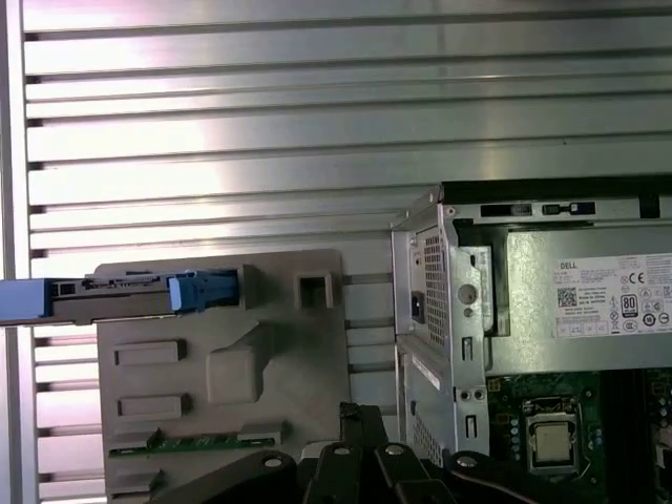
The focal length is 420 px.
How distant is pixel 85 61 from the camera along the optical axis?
0.37 m

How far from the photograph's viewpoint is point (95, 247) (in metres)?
0.37

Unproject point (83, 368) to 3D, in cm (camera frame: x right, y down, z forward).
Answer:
(-22.5, 9.9, 36.6)

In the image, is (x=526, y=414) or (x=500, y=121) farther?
(x=500, y=121)

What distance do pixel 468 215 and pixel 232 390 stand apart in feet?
0.51

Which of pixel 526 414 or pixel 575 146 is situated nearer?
pixel 526 414

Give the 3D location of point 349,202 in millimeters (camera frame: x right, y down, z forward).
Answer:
(11, -50, 377)

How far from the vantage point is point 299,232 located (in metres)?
0.38

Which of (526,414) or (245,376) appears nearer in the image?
(245,376)

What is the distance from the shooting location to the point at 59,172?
0.37 metres

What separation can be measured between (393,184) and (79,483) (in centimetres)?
38.5

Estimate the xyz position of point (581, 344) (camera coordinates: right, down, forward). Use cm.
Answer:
(13.0, 4.7, 21.9)

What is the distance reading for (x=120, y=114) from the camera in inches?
14.73

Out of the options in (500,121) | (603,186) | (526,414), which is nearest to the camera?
(603,186)

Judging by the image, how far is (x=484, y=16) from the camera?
1.263 feet

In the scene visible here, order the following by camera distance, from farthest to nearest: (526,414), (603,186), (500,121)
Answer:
(500,121) > (526,414) > (603,186)

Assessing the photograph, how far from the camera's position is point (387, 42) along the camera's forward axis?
382 mm

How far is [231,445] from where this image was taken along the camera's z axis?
1.111 ft

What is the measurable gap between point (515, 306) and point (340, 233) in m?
0.19

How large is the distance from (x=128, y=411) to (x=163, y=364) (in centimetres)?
4.7

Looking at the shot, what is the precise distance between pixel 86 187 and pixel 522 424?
437 millimetres

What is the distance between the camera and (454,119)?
1.253 feet

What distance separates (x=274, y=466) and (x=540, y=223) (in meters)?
0.18
